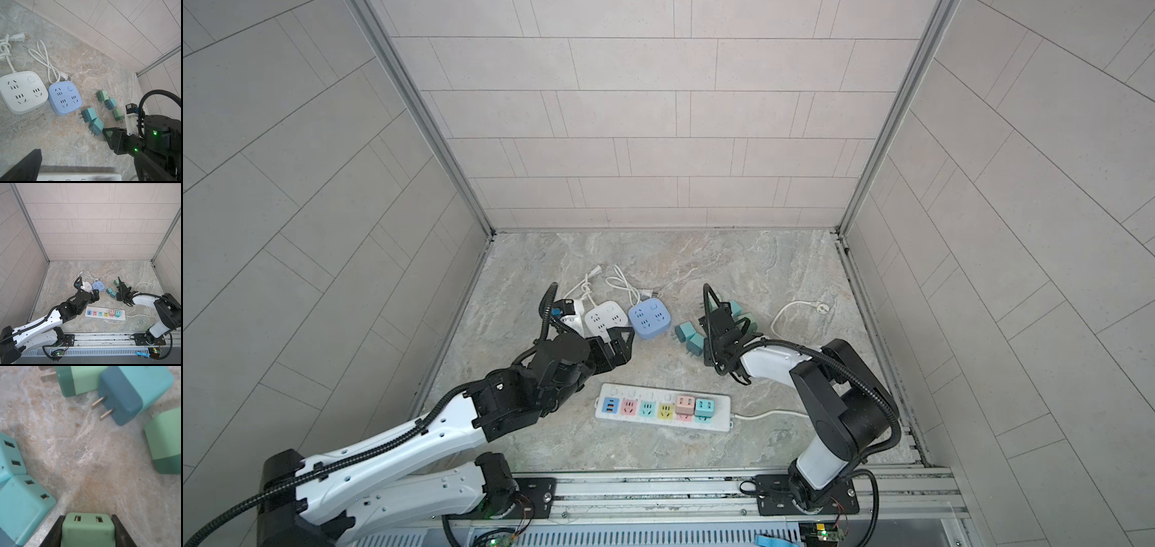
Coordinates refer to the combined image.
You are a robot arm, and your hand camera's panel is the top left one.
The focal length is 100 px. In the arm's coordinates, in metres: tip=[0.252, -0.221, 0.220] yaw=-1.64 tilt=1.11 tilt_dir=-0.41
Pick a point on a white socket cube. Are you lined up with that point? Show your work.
White socket cube: pixel (22, 92)
Going straight down, the gripper lands at: (37, 159)
Offset right in the image ≈ -0.074 m
Offset up in the image ≈ 0.136 m
Image right, in the arm's axes = (cos(yaw), sin(yaw)) = (cos(-1.64), sin(-1.64)) = (-0.069, -0.998)
Image up, in the arm's axes = (-sin(yaw), cos(yaw)) = (0.998, -0.069)
Move = offset right × image right + offset up × image up = -0.074 × (-0.069, -0.998) + 0.136 × (0.998, -0.069) = (0.141, 0.064) m
Goal = tip + move = (0.252, -0.221) + (0.141, 0.064) = (0.393, -0.157) m
Distance to move = √(0.141² + 0.064²) = 0.155 m
Lined up (within 0.02 m)? 0.155 ≥ 0.02, so no
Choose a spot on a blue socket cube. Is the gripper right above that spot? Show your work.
Blue socket cube: pixel (64, 97)
Going straight down, the gripper lands at: (37, 159)
Offset right in the image ≈ 0.037 m
Offset up in the image ≈ 0.157 m
Image right, in the arm's axes = (cos(yaw), sin(yaw)) = (cos(-1.64), sin(-1.64)) = (-0.069, -0.998)
Image up, in the arm's axes = (-sin(yaw), cos(yaw)) = (0.998, -0.069)
Move = offset right × image right + offset up × image up = 0.037 × (-0.069, -0.998) + 0.157 × (0.998, -0.069) = (0.154, -0.048) m
Goal = tip + move = (0.252, -0.221) + (0.154, -0.048) = (0.406, -0.269) m
Distance to move = √(0.154² + (-0.048)²) = 0.161 m
Lined up (within 0.02 m)? 0.161 ≥ 0.02, so no
